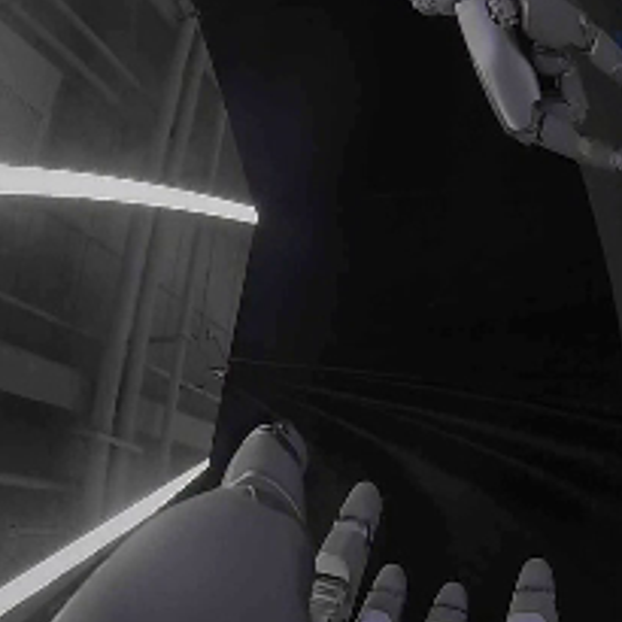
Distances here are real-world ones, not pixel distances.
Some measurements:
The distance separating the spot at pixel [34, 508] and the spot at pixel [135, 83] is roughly 8.3 feet.
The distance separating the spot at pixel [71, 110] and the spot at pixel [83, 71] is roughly 0.9 feet.
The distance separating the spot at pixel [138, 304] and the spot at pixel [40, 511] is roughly 3.9 feet.
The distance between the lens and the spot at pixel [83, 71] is 8.1 feet.
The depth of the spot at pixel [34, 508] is 6.5 feet.
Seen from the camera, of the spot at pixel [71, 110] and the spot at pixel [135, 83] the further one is the spot at pixel [135, 83].
